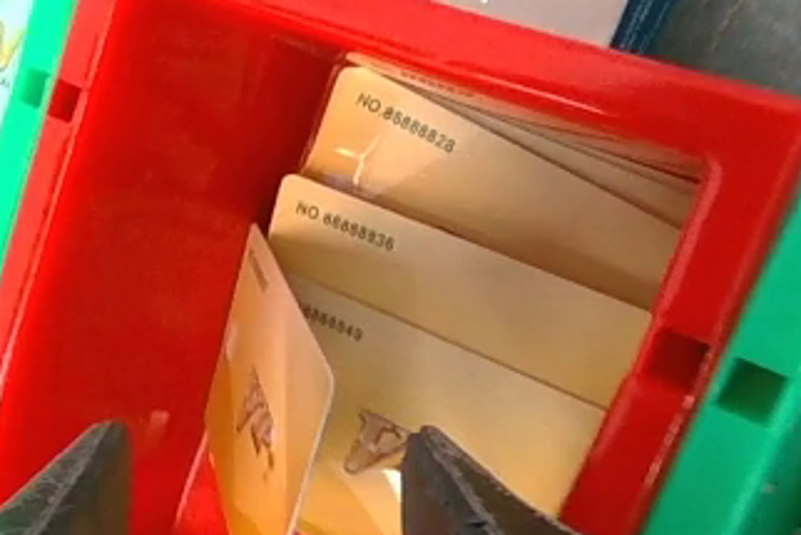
Prompt: Should a planner that only sees the left half of the picture be able to grasp the red bin at (135, 212)?
Response: yes

Prompt: If the image were rotated 180 degrees, which side would the red bin at (135, 212) be on, right or left?
Response: right

